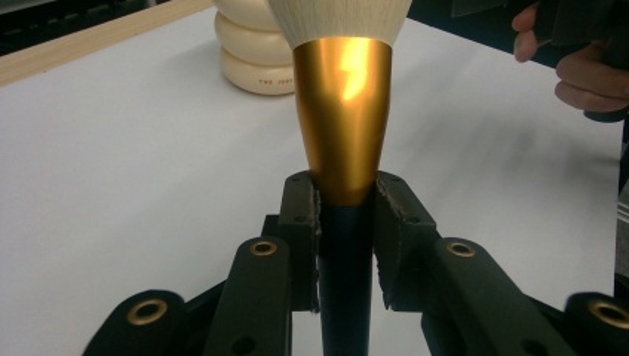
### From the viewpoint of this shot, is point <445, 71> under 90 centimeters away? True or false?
True.

